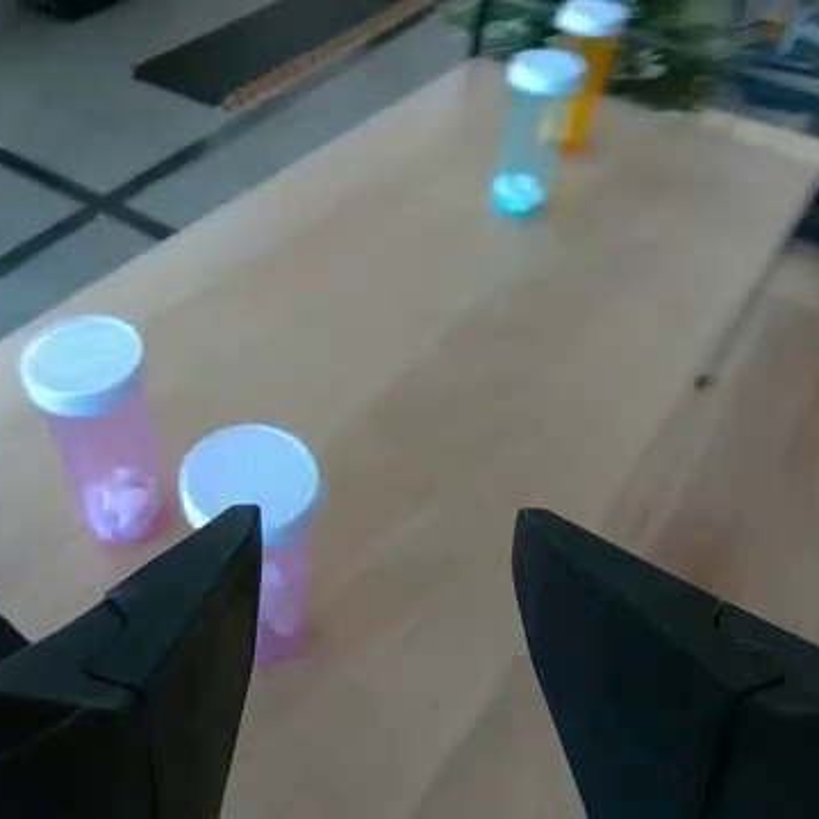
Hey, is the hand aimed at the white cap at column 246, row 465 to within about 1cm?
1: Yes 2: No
2
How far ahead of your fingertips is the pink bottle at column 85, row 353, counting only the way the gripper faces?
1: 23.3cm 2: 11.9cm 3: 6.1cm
3
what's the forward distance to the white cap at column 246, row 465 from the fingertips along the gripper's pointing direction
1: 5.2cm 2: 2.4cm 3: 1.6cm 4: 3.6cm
4
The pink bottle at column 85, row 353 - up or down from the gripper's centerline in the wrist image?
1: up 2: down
1
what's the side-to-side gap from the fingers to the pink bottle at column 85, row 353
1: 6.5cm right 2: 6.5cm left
2
